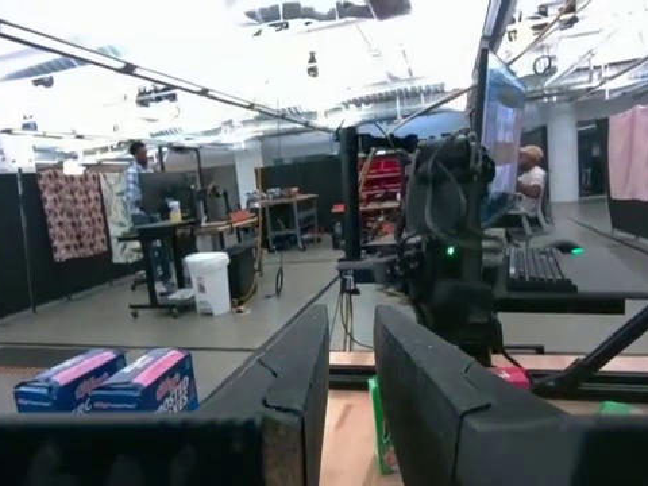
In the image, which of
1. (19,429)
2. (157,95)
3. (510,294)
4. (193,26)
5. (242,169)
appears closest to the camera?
(19,429)

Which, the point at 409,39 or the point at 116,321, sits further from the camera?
the point at 409,39

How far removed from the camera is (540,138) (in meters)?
5.37

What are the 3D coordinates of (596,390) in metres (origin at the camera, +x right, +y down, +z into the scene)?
(0.436, 0.238, 0.707)

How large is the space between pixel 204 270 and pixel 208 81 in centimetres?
236.3

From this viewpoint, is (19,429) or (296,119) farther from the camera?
(296,119)

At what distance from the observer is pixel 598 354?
0.70 metres

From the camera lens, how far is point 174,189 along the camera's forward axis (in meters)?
4.58

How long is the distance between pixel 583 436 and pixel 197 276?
4.52 m

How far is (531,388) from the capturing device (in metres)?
0.73

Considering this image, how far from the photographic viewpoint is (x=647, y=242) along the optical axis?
5.07 metres

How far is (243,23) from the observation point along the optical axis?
458.4cm

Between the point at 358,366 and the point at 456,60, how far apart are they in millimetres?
5006

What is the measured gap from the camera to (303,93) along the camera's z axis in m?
5.62

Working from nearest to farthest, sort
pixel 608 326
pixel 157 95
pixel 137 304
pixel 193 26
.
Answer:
pixel 608 326 → pixel 193 26 → pixel 137 304 → pixel 157 95

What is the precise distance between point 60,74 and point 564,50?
5868 millimetres

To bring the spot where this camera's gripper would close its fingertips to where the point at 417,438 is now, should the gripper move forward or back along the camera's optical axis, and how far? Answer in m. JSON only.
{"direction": "back", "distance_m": 0.035}

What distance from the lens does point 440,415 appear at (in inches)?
2.54

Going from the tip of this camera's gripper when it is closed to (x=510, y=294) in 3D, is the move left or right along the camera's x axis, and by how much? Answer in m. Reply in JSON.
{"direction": "right", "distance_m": 0.471}

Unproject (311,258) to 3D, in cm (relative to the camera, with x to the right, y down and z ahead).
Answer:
(-19.0, 22.3, 626.7)

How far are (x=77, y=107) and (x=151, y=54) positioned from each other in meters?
1.56

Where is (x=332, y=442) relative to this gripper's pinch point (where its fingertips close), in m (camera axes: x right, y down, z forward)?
(0.006, 0.284, 0.553)

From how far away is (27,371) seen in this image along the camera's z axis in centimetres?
324.7

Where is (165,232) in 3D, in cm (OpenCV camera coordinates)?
(-163.0, -10.4, 443.6)

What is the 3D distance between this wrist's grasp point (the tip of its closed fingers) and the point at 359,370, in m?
0.80

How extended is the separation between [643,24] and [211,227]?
5.21m

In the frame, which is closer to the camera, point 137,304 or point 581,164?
point 137,304
